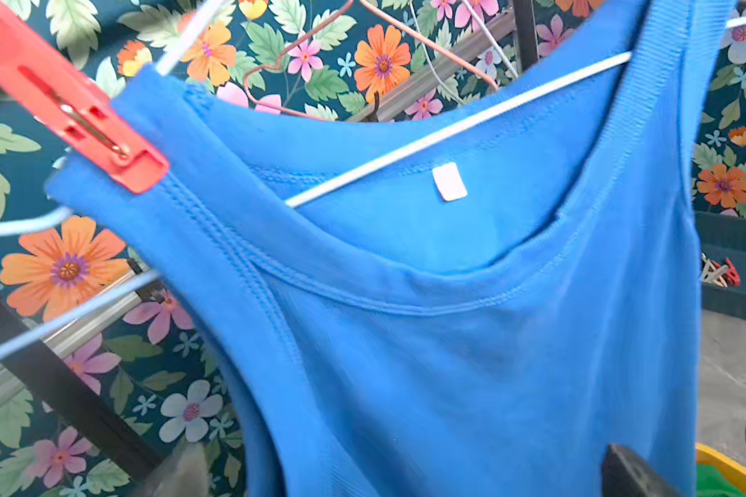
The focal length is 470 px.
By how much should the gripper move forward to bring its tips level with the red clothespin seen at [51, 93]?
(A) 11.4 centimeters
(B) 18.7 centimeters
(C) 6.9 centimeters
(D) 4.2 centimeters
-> C
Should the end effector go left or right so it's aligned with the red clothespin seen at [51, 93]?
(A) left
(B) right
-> A
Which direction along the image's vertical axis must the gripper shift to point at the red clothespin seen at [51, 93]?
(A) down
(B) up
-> B
